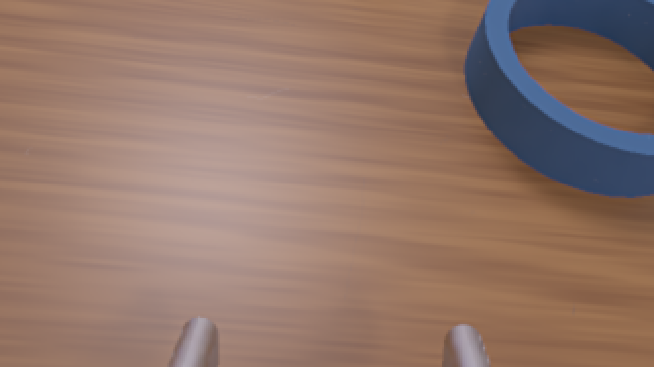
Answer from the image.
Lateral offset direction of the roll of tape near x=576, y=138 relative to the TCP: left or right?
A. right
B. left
A
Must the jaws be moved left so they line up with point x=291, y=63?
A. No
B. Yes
B
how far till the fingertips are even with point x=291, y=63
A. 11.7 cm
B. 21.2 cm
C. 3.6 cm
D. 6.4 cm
A
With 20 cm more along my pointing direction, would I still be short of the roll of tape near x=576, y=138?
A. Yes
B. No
B
